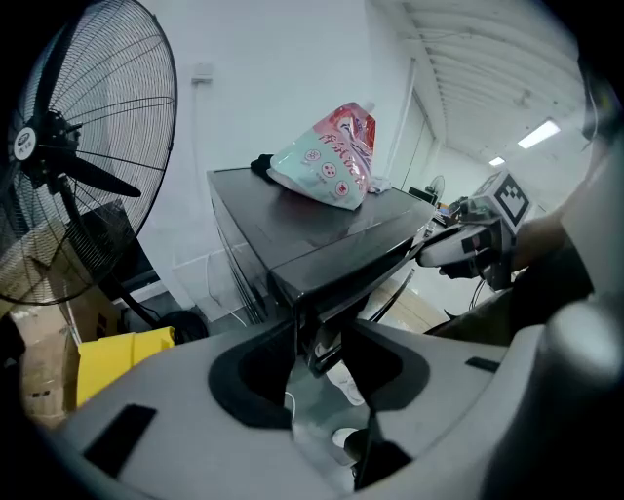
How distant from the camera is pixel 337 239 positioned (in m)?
0.157

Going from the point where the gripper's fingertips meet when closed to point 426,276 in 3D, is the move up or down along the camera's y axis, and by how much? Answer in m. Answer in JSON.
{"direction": "down", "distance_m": 0.382}

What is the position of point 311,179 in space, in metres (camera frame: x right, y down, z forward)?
(-0.005, -0.095, 0.192)

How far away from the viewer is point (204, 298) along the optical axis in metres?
0.625

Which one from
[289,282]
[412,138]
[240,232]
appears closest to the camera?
[289,282]

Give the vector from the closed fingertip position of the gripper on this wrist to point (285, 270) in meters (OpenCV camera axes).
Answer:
(-0.034, -0.035, 0.013)

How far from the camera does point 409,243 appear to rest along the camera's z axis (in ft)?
0.625

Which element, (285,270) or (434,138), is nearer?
(285,270)

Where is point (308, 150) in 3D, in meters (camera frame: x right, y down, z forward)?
(-0.010, -0.145, 0.195)

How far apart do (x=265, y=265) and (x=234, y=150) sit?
71.2cm

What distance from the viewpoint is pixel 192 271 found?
1.718 ft

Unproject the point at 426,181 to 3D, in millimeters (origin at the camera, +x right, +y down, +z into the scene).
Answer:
(3394, -2050, 3621)

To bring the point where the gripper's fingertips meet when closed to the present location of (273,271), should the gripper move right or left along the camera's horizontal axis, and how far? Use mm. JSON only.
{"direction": "left", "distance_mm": 43}

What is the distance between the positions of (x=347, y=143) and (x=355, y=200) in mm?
97

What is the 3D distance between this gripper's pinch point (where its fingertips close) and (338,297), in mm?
21

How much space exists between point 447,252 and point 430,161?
521.0 centimetres

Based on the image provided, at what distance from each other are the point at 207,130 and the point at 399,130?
75.53 inches

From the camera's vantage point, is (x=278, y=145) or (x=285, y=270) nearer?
(x=285, y=270)

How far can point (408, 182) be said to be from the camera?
9.491 ft

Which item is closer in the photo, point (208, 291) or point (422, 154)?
point (208, 291)

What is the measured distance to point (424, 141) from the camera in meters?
2.430

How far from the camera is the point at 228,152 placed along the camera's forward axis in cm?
54.1

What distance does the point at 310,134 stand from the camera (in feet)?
0.670

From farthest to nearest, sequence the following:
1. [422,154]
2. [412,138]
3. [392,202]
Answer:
[422,154], [412,138], [392,202]

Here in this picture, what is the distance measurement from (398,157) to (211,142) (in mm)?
2549

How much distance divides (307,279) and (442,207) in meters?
5.237

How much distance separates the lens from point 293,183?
19.4 cm
